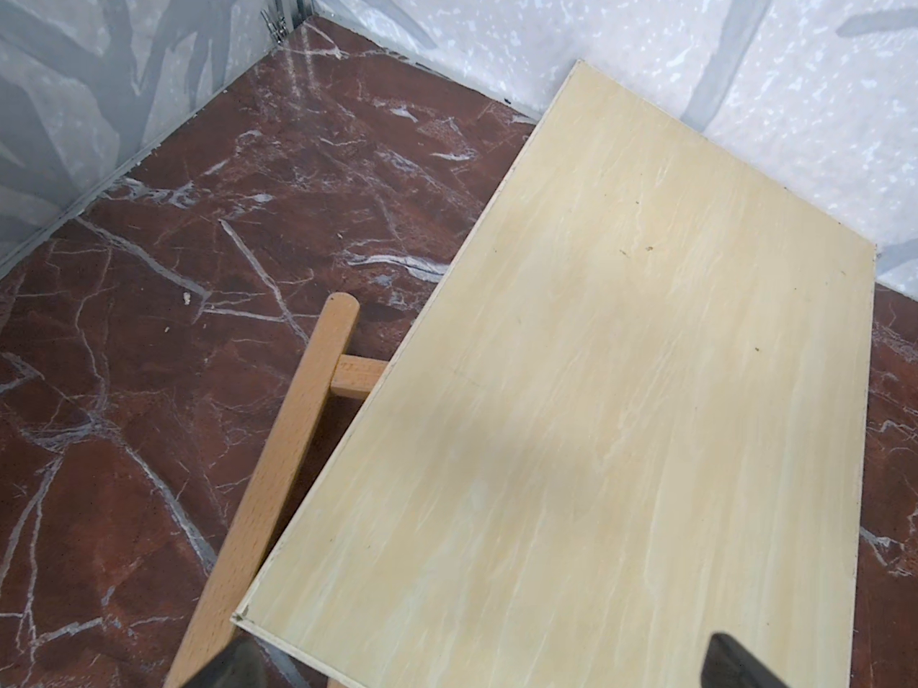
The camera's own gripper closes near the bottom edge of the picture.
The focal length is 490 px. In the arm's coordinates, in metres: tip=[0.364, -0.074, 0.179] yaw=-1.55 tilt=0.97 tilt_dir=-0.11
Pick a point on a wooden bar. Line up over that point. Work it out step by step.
Wooden bar: at (207, 635)
Spot straight below the gripper: (424, 661)
Error right in the image: about -0.092 m
Error up in the image: about 0.009 m
Image right, in the arm's axes = (cos(yaw), sin(yaw)) = (cos(-1.55), sin(-1.55)) = (0.021, -1.000)
Image up, in the arm's axes = (-sin(yaw), cos(yaw)) = (1.000, 0.021)
Move = error right * image right + error up * image up = -0.092 * (0.021, -1.000) + 0.009 * (1.000, 0.021) = (0.007, 0.092) m
New position = tip + move = (0.364, -0.074) + (0.007, 0.092) = (0.371, 0.018) m
Distance to move = sqrt(0.007^2 + 0.092^2) = 0.092 m
Already lined up (within 0.02 m)? 0.092 >= 0.02, so no
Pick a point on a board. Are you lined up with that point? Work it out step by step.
Board: at (582, 494)
Spot straight below the gripper: (424, 661)
Error right in the image: about 0.083 m
Error up in the image: about 0.075 m
Image right, in the arm's axes = (cos(yaw), sin(yaw)) = (cos(-1.55), sin(-1.55)) = (0.021, -1.000)
Image up, in the arm's axes = (-sin(yaw), cos(yaw)) = (1.000, 0.021)
Move = error right * image right + error up * image up = 0.083 * (0.021, -1.000) + 0.075 * (1.000, 0.021) = (0.077, -0.081) m
New position = tip + move = (0.364, -0.074) + (0.077, -0.081) = (0.441, -0.155) m
Distance to move = sqrt(0.077^2 + (-0.081)^2) = 0.112 m
Lined up (within 0.02 m)? 0.112 >= 0.02, so no
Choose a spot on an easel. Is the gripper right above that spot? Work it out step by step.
Easel: at (328, 374)
Spot straight below the gripper: (424, 661)
Error right in the image: about -0.058 m
Error up in the image: about 0.127 m
Image right, in the arm's axes = (cos(yaw), sin(yaw)) = (cos(-1.55), sin(-1.55)) = (0.021, -1.000)
Image up, in the arm's axes = (-sin(yaw), cos(yaw)) = (1.000, 0.021)
Move = error right * image right + error up * image up = -0.058 * (0.021, -1.000) + 0.127 * (1.000, 0.021) = (0.126, 0.061) m
New position = tip + move = (0.364, -0.074) + (0.126, 0.061) = (0.490, -0.013) m
Distance to move = sqrt(0.126^2 + 0.061^2) = 0.140 m
Lined up (within 0.02 m)? 0.140 >= 0.02, so no
